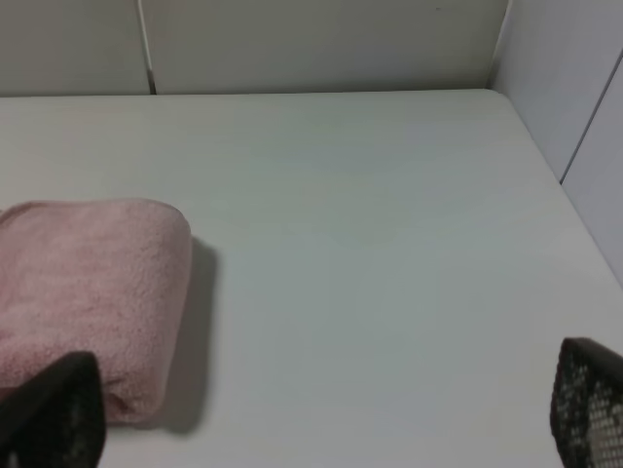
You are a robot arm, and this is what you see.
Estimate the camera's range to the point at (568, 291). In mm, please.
486mm.

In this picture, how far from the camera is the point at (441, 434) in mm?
390mm.

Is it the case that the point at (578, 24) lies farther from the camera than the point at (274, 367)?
Yes.

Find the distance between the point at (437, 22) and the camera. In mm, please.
709mm.

